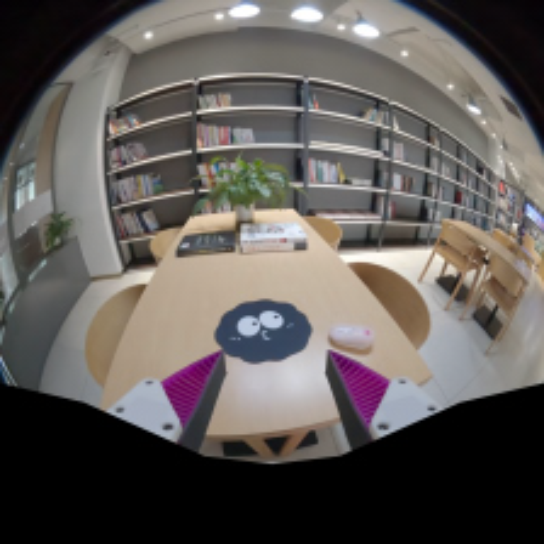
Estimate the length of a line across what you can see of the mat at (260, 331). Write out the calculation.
Actual size ≈ 21.9 cm
Opposite edges: (215, 337), (309, 325)
Size in pixels = √((309 - 215)² + (337 - 325)²) = 95 px
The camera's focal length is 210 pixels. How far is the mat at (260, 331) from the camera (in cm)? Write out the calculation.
Depth = focal length · actual size / size in pixels = 210 · 21.9 / 95 = 48.4 cm
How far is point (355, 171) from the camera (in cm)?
234.1
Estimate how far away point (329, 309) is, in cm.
53.9
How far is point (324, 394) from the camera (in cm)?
33.1
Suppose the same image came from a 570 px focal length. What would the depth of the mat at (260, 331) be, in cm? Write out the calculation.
Depth = focal length · actual size / size in pixels = 570 · 21.9 / 95 = 131.4 cm
